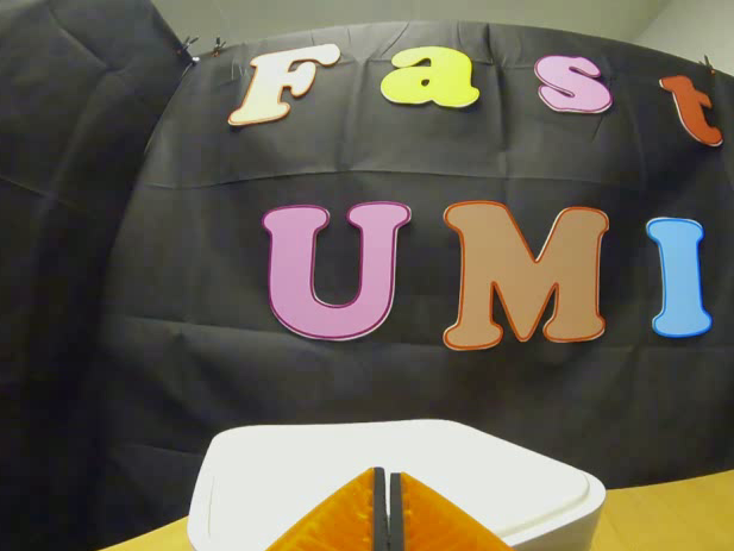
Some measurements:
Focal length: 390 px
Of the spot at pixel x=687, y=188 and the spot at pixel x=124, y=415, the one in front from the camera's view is the spot at pixel x=687, y=188.
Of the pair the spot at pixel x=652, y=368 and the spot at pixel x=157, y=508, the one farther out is the spot at pixel x=157, y=508.
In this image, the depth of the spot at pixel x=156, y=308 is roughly 77.6 cm.
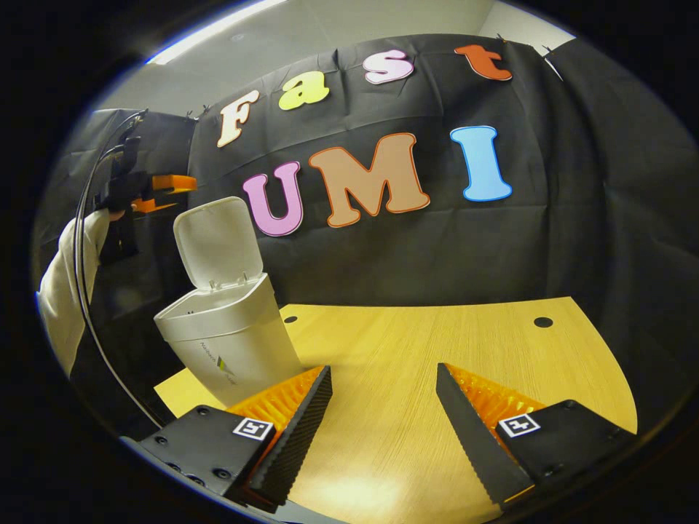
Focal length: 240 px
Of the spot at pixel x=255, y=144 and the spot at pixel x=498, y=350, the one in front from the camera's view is the spot at pixel x=498, y=350.
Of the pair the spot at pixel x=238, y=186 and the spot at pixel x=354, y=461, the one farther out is the spot at pixel x=238, y=186.
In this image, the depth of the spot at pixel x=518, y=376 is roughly 30.7 cm.
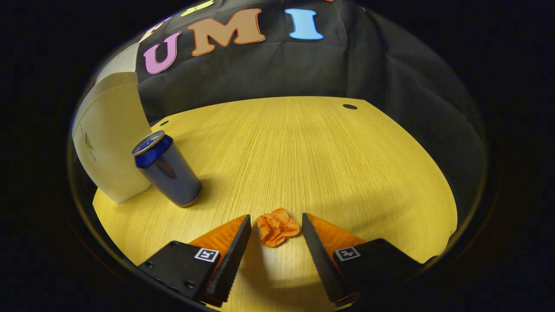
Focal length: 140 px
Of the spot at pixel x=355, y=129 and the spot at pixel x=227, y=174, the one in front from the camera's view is the spot at pixel x=227, y=174.
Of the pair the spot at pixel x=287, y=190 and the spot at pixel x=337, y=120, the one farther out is the spot at pixel x=337, y=120.
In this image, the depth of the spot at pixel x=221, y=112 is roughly 44.4 cm.
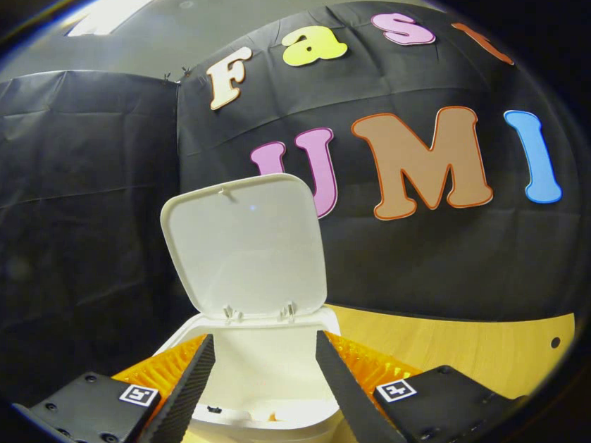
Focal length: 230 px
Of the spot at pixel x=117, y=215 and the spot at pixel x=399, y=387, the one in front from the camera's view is the spot at pixel x=399, y=387.
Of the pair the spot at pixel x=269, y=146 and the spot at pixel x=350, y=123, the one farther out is the spot at pixel x=269, y=146.
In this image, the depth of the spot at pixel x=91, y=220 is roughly 81.9 cm.
